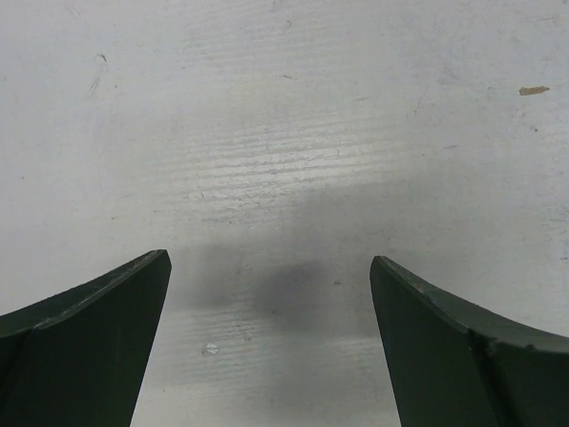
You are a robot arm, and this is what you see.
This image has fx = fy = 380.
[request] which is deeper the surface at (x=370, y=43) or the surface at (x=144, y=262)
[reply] The surface at (x=370, y=43).
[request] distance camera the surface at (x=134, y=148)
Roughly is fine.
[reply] About 7 inches.
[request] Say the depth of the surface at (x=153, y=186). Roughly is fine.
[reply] About 7 inches.
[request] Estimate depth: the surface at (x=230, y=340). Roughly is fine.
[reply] About 7 inches.
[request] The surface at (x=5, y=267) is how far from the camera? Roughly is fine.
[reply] About 8 inches.
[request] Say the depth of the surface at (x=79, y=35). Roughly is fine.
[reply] About 7 inches.
